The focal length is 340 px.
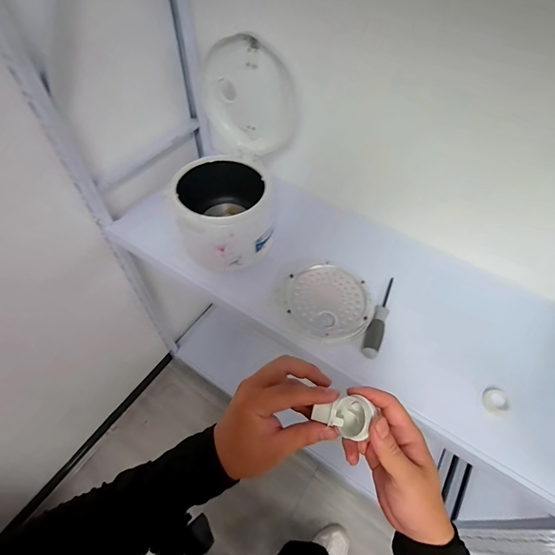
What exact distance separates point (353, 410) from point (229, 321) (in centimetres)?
131.8

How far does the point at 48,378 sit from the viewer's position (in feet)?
3.664

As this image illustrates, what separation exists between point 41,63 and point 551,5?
2.981ft

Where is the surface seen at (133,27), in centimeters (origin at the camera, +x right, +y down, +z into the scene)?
(-30.0, -52.0, 71.6)

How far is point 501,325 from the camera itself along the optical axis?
81.3cm

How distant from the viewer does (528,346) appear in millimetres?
773

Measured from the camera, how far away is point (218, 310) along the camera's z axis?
1.628m

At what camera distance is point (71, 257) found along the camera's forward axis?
911 millimetres

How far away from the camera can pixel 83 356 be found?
46.33 inches

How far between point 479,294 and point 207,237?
665 mm

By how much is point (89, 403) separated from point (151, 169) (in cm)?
95.5

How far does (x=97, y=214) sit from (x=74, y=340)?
478mm

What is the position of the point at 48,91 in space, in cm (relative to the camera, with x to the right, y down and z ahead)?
(-42.3, -34.4, 63.6)

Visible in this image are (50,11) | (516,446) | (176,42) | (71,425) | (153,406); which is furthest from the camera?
(153,406)

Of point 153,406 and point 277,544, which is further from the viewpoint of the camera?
point 153,406

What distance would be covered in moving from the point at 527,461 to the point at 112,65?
114.7cm

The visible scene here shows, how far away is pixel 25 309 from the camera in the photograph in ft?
3.011

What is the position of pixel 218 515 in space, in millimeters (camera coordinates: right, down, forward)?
(-242, 977, 1412)

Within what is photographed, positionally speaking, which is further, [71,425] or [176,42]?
[71,425]

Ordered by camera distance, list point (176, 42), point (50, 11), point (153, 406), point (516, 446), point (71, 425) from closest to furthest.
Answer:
point (50, 11) < point (516, 446) < point (176, 42) < point (71, 425) < point (153, 406)

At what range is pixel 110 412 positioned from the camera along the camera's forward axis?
1.471 m

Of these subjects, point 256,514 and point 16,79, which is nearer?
point 16,79

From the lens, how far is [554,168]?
709 mm
